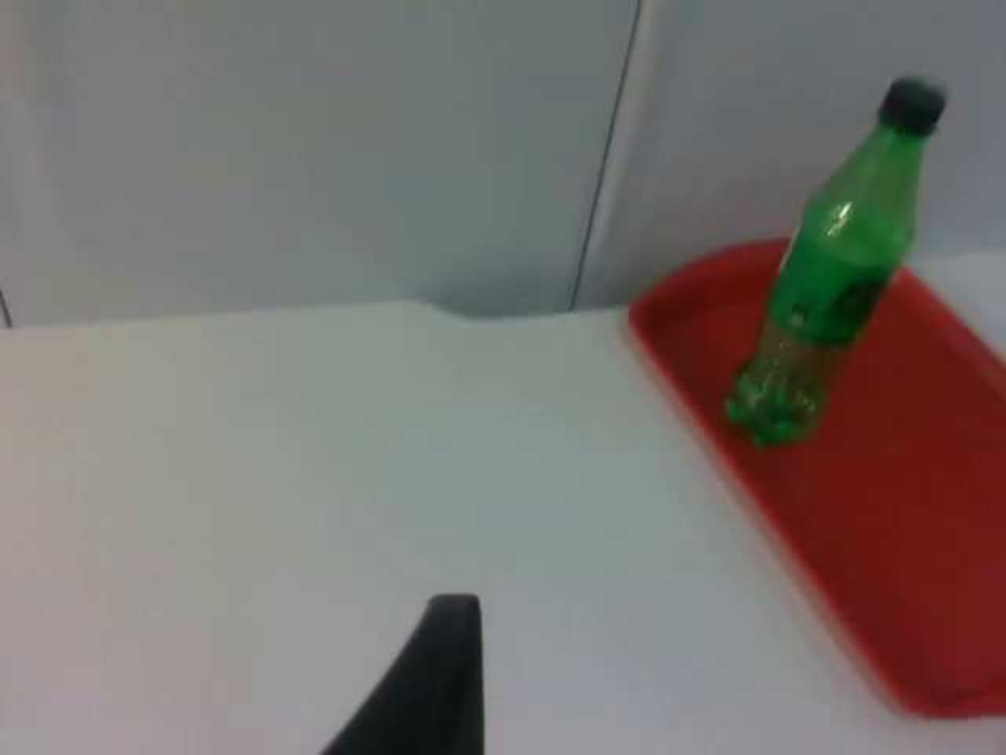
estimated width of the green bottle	5.8 cm
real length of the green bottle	25.4 cm
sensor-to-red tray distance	63.2 cm
